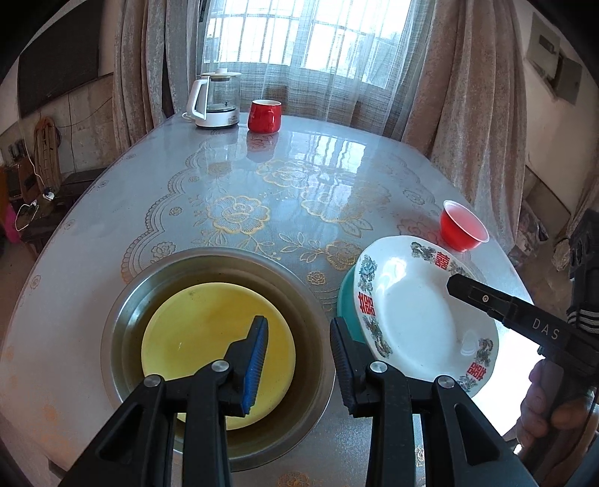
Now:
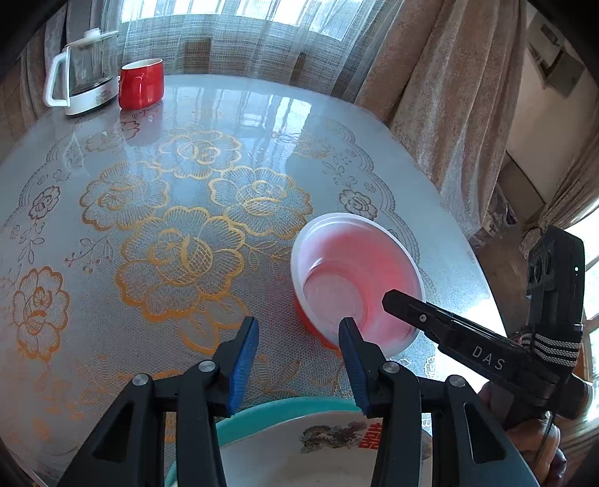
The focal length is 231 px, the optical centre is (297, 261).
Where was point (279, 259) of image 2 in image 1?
[379, 211]
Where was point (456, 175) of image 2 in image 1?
[486, 196]
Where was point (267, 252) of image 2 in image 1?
[373, 208]
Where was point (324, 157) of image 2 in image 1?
[390, 173]
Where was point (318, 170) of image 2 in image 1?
[388, 179]
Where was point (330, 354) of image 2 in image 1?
hidden
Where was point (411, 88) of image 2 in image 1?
[442, 126]
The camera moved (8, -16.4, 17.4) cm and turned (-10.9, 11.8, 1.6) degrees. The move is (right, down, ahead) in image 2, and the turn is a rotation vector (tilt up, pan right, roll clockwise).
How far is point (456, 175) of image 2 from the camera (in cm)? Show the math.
Match in image 1: (486, 196)
Lens distortion: too large to triangulate
Estimated depth: about 81.9 cm
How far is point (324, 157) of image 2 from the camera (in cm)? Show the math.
Match in image 1: (390, 173)
Lens distortion: too large to triangulate
Estimated depth: about 32.6 cm
